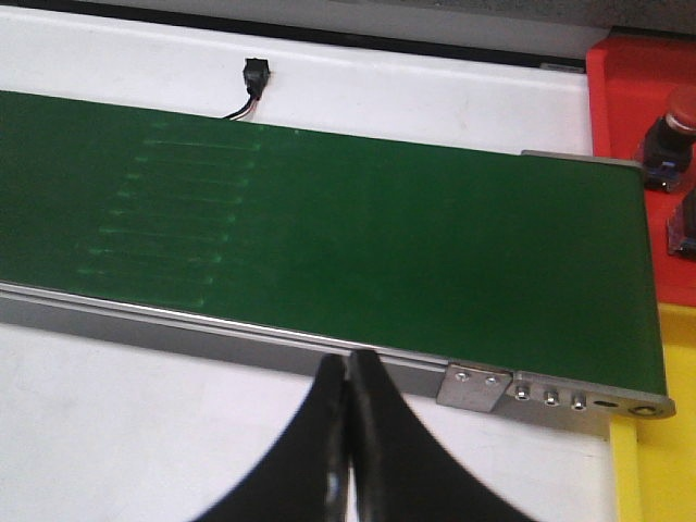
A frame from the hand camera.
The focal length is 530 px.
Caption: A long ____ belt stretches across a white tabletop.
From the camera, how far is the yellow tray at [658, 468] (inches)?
Close to 12.3 in.
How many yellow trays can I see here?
There is one yellow tray.
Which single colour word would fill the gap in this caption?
Green
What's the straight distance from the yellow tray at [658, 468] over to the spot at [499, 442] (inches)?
Around 3.6 in, point to point.
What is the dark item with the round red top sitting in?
the red tray
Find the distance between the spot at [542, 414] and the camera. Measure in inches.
Roughly 13.1 in from the viewpoint.
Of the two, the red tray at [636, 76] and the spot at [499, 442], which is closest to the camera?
The spot at [499, 442] is closer to the camera.
